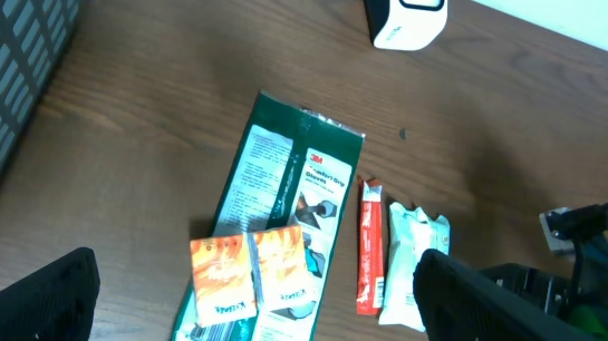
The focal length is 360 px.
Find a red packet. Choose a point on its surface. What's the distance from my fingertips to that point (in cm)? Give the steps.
Where the fingertips would meet: pixel (250, 269), depth ~ 9.5 cm
Red packet: pixel (370, 270), depth ~ 39.9 cm
Ahead = object depth - fingertip depth = 39.9 - 9.5 = 30.4 cm
Right of the fingertips ~ 13.0 cm
Down from the fingertips ~ 10.9 cm
Straight-line distance = sqrt(ahead**2 + right**2 + down**2) = sqrt(30.4**2 + 13.0**2 + 10.9**2) = 34.8 cm
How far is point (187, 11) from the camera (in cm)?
44.5
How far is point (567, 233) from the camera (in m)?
0.32
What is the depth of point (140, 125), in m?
0.39
